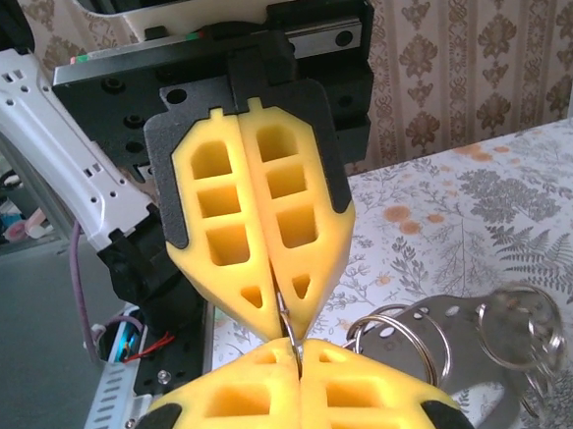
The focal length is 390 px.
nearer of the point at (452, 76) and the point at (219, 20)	point at (219, 20)
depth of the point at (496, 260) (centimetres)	43.8
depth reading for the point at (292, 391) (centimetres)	6.7
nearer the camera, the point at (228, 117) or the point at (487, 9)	point at (228, 117)
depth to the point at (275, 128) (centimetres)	11.0
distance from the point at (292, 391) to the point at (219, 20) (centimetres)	11.4
